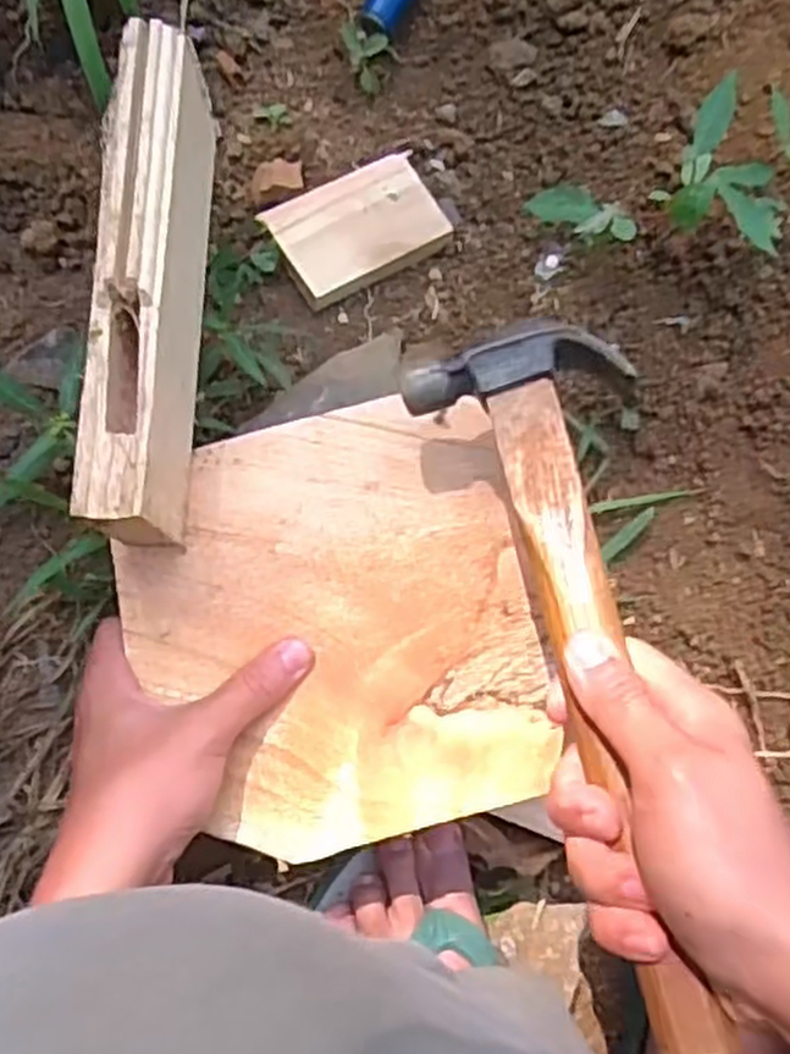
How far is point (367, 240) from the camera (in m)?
0.553
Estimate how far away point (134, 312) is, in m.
0.393
